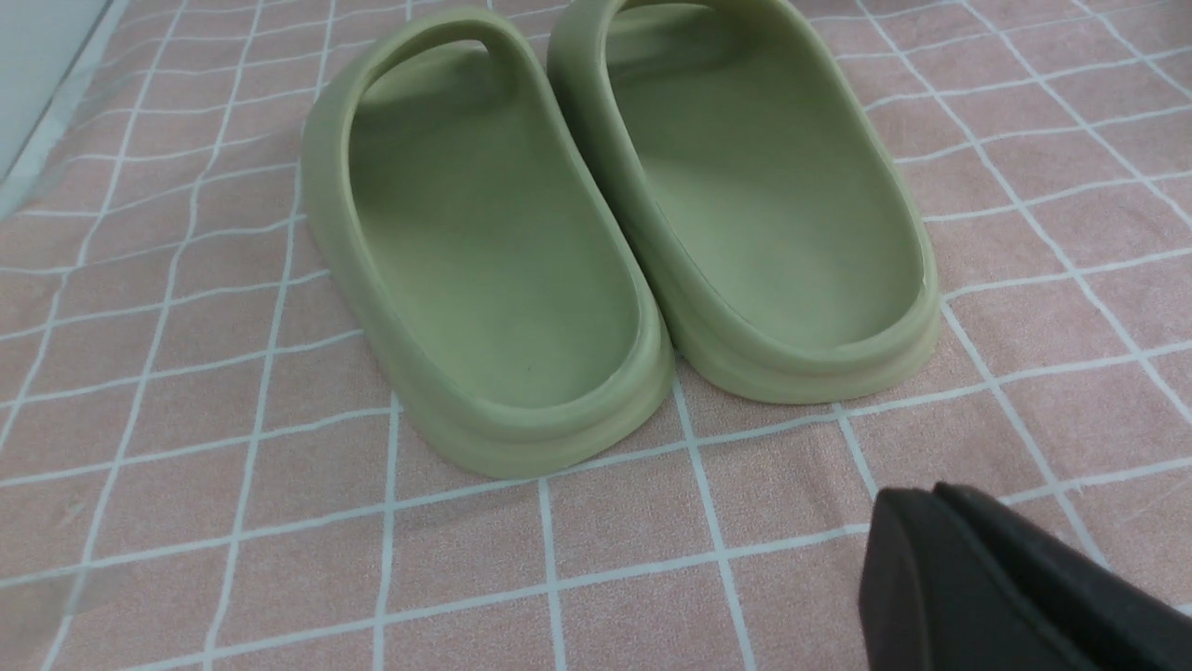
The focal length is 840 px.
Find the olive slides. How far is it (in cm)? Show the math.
Location: (605, 215)
Opposite edges: (353, 311), (600, 192)
Apparent size = sqrt((600 - 353)**2 + (311 - 192)**2) = 274 px
Physical size ~ 9.6 cm
Depth = focal length * physical size / apparent size = 840 * 9.6 / 274 = 29.4 cm
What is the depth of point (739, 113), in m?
0.361
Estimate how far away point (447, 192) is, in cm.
35.3
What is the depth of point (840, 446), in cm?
26.2
